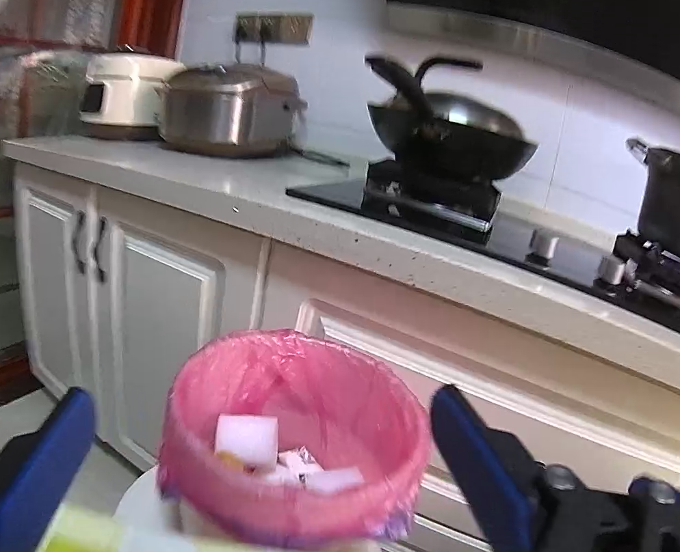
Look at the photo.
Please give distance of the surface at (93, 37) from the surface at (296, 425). 1267 mm
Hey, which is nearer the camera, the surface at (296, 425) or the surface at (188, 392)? The surface at (188, 392)
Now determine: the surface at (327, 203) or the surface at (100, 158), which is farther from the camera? The surface at (100, 158)
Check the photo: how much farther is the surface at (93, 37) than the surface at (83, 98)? 145 mm
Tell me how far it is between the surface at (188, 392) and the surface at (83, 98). 895 mm
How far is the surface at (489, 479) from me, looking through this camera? 84 mm
